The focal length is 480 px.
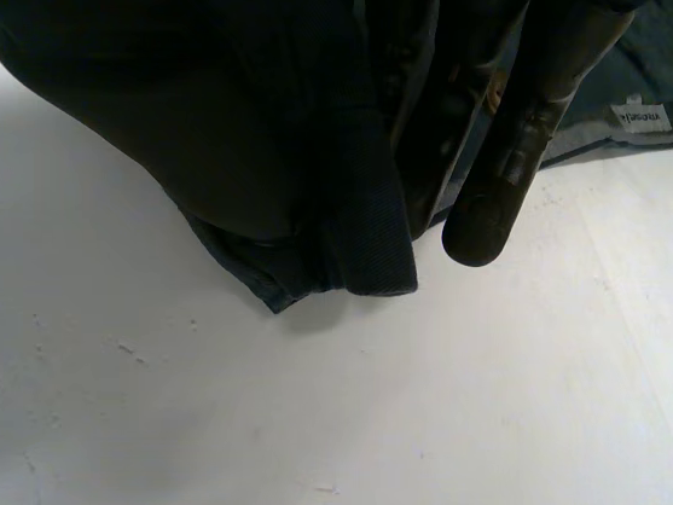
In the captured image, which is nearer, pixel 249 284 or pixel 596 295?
pixel 249 284

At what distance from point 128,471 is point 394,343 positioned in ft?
0.271

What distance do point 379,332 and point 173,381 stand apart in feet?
0.209

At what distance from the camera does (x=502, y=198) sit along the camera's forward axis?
117mm

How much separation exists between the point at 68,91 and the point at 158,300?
6.6cm

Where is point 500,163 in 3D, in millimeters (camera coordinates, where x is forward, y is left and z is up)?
(117, -40, 22)

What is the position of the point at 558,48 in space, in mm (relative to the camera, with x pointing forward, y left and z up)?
(102, -48, 44)

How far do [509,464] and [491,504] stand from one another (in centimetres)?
1.5

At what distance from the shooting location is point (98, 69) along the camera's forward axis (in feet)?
0.208

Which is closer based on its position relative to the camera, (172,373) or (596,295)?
(172,373)

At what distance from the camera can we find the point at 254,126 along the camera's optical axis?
0.078 m

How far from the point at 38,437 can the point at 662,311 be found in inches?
10.51

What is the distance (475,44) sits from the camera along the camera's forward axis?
0.113m

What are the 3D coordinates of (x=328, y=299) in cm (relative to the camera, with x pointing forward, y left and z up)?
(14.4, 0.3, -1.4)

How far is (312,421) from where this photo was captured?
13.2cm

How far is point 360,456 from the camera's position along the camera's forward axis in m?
0.137

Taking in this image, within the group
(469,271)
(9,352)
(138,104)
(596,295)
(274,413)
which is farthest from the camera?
(596,295)

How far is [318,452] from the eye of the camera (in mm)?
131

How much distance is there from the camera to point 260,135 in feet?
0.261

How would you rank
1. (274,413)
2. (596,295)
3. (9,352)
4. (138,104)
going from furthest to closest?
(596,295), (274,413), (9,352), (138,104)

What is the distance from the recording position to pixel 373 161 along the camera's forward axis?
0.267 feet

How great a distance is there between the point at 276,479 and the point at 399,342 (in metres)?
0.055

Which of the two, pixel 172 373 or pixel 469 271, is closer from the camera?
pixel 172 373
